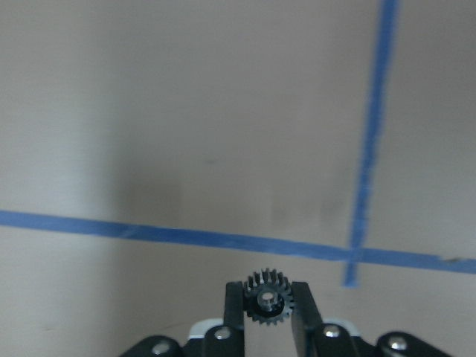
- depth from camera for the gear near column 268, row 293
Measure in millimetres. Just the number.
= 146
- Grasp planning: width of the gear near column 268, row 293 (millimetres)? Just the number.
= 19
